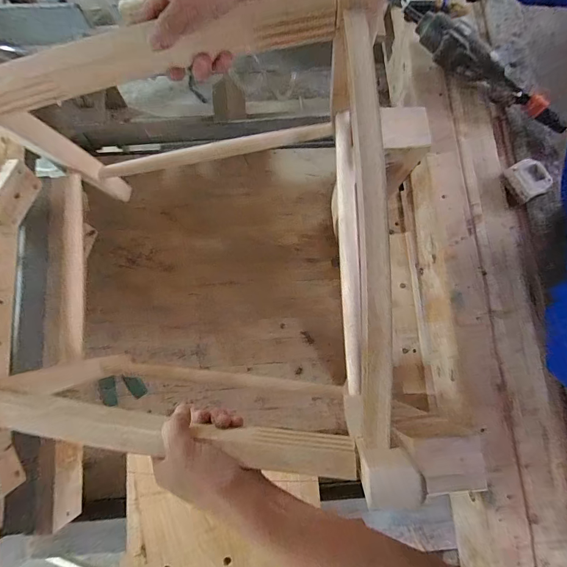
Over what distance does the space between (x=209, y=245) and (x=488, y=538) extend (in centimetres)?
78.3

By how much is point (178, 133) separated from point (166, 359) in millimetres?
603

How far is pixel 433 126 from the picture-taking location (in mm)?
516

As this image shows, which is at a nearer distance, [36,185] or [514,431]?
[514,431]

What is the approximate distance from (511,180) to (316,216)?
0.511 metres

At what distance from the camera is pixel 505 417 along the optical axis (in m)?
0.437

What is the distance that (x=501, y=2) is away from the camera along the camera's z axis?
0.558 meters

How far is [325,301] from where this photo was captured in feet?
2.965

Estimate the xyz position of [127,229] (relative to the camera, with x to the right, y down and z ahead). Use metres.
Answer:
(-0.403, -0.141, 0.924)

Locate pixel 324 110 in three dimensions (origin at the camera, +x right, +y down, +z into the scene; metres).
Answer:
(0.105, -0.444, 0.914)

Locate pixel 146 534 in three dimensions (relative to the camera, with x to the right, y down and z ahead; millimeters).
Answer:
(-169, 309, 439)

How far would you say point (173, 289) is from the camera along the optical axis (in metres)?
0.903

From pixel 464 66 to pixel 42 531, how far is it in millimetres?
1000

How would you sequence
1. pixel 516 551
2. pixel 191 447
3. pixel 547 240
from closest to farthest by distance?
pixel 191 447
pixel 516 551
pixel 547 240

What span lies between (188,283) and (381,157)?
2.247ft

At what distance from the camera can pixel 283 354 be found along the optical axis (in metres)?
0.879

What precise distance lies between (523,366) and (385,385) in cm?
26.0

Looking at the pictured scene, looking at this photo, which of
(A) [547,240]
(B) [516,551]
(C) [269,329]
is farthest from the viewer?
(C) [269,329]

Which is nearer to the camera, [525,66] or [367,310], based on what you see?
[367,310]

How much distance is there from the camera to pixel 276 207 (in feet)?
3.128

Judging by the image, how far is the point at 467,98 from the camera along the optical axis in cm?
52.2

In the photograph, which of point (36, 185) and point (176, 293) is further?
point (176, 293)

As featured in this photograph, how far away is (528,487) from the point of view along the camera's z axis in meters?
0.424
